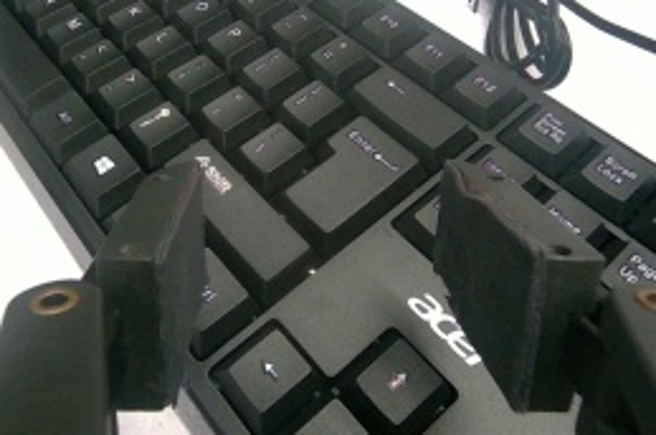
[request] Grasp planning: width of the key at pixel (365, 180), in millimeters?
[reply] 20mm.
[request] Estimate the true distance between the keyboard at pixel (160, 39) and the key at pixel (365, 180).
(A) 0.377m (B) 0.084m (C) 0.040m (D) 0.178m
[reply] B
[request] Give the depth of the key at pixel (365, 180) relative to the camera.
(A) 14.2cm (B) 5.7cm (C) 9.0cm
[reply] A
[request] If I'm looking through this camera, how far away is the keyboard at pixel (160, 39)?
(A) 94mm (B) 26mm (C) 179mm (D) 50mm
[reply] C
